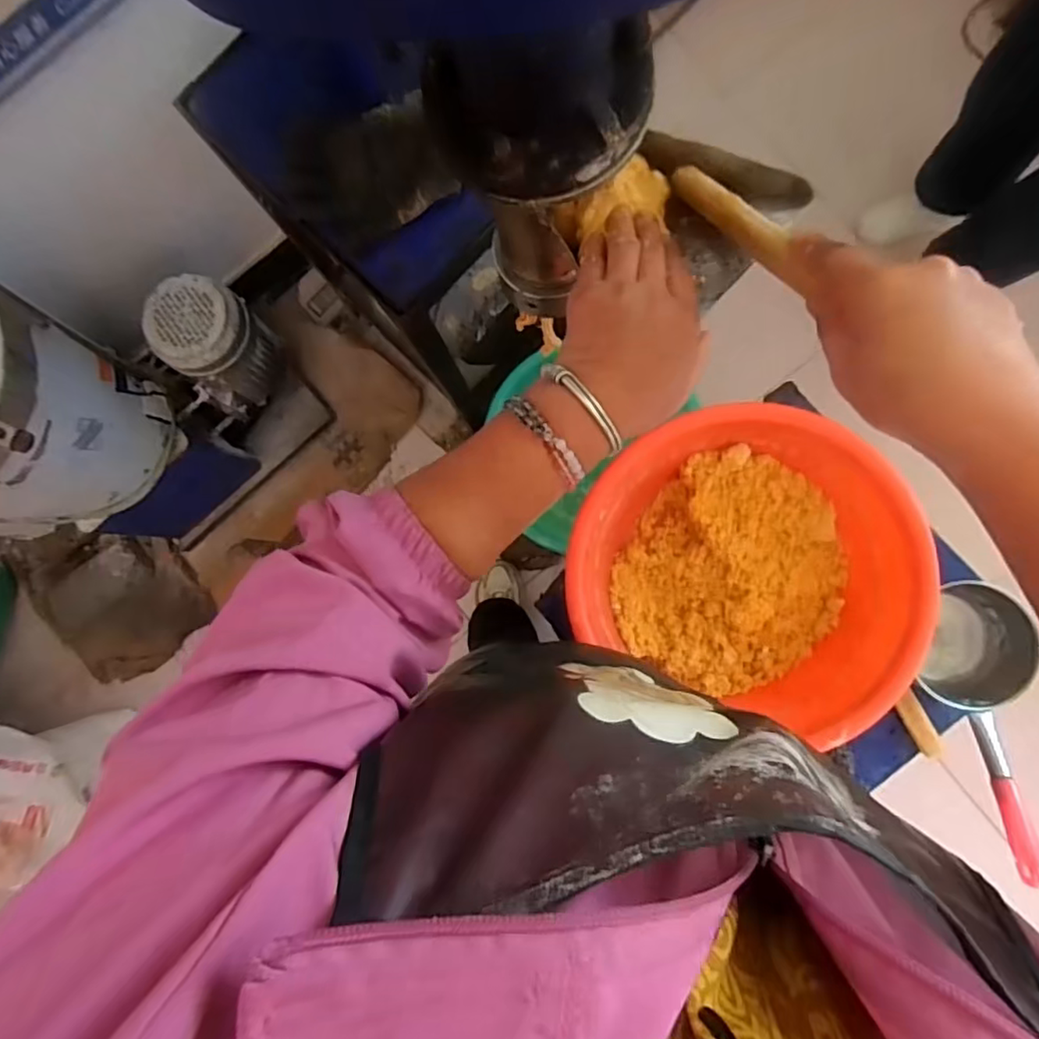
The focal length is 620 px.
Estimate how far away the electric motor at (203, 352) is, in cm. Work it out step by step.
Edges: (150, 292), (274, 391)
Real span: about 30.0 cm
Apparent span = sqrt((274 - 150)^2 + (391 - 292)^2) = 159 px
Distance = focal length * real span / apparent span = 620 * 30.0 / 159 = 117.0 cm
